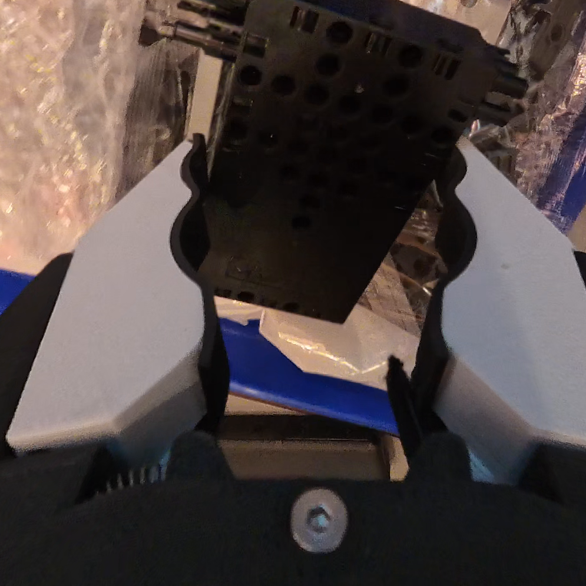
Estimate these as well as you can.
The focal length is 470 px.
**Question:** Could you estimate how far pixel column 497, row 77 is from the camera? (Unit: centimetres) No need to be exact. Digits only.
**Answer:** 10

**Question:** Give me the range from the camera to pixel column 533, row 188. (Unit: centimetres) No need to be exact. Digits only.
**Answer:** 16

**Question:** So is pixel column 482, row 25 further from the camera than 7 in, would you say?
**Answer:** no

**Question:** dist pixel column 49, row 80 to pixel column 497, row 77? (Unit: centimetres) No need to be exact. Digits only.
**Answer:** 11

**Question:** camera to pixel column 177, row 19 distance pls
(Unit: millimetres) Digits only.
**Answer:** 101

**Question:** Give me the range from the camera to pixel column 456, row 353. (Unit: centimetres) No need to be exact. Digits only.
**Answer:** 7

